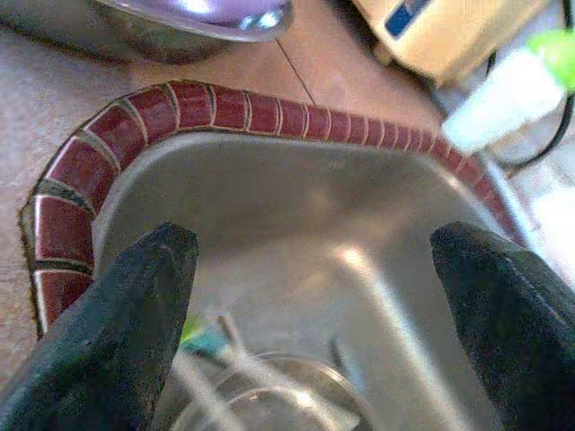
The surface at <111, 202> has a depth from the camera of 0.11 m.
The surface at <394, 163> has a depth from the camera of 0.29 m.
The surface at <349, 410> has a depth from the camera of 0.25 m.
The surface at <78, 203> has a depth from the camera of 0.10 m.
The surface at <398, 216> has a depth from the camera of 0.33 m.
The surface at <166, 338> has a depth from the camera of 0.08 m.
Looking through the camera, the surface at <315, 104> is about 0.21 m away.
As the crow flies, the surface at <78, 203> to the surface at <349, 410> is 0.23 m.
